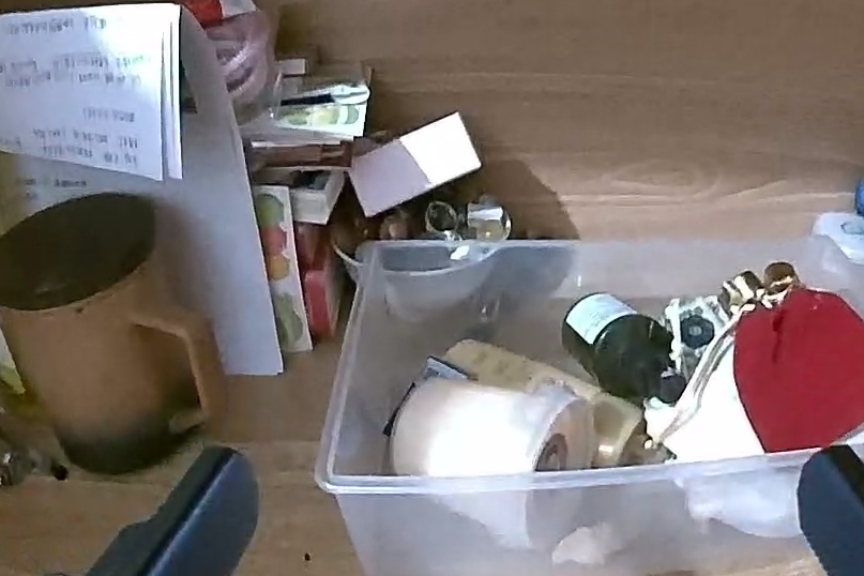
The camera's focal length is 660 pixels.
A person stands across from the camera looking straight at it. To that person, is the dark green round bottle located at (620, 335) on the right or left side of the red fabric pouch?
A. left
B. right
B. right
For someone standing behind the camera and facing the same way, is the red fabric pouch to their left or right of the dark green round bottle located at (620, 335)?
A. right
B. left
A. right
